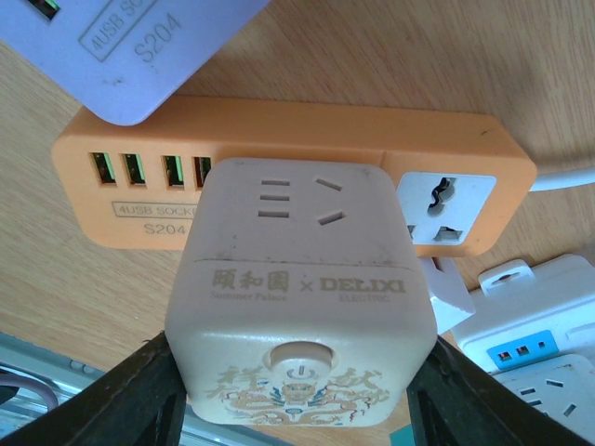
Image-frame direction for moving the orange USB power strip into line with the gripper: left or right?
right
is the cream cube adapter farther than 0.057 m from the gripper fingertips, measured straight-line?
no
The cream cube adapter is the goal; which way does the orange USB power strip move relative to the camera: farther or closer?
closer
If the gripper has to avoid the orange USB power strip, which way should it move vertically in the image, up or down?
down
